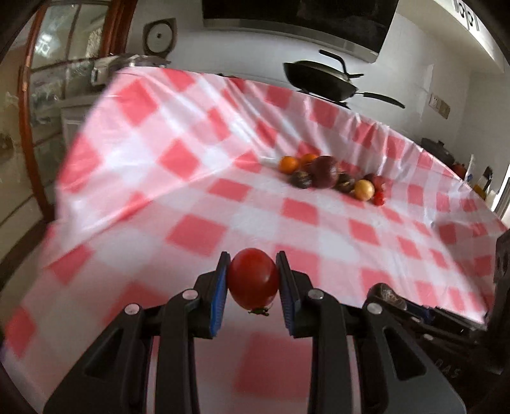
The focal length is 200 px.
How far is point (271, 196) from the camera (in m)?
0.315
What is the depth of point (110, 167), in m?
0.179
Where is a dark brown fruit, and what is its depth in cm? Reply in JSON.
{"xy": [323, 167], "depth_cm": 35.1}
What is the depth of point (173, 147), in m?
0.259
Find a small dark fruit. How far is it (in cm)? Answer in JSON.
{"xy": [302, 180], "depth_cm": 35.3}
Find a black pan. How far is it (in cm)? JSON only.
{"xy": [316, 78], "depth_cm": 54.1}
